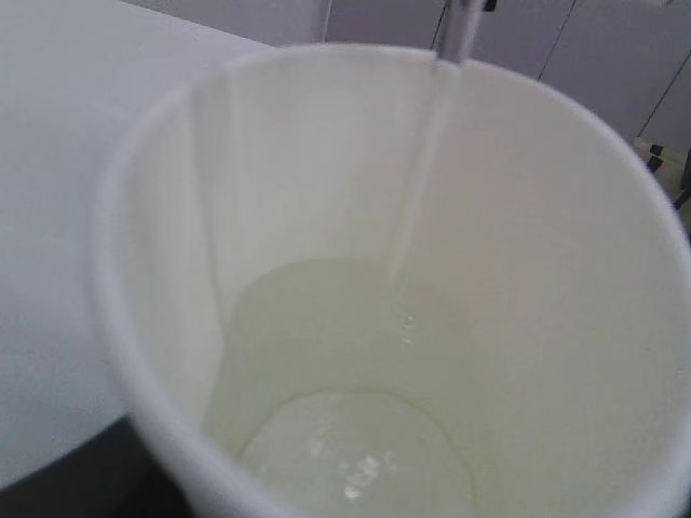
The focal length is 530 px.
the spot at pixel (4, 282)/the spot at pixel (588, 33) closer to camera = The spot at pixel (4, 282)
the spot at pixel (3, 473) camera distance = 0.18 m
the spot at pixel (68, 95) observed depth = 0.38 m
straight-line distance the spot at pixel (122, 23) to the spot at pixel (4, 282) = 0.34 m
distance the spot at pixel (681, 27) to the spot at pixel (94, 354) = 1.99 m
nearest to cam (the spot at pixel (94, 354)|the spot at pixel (681, 27)) = The spot at pixel (94, 354)
distance camera to the spot at pixel (122, 23) = 0.49 m
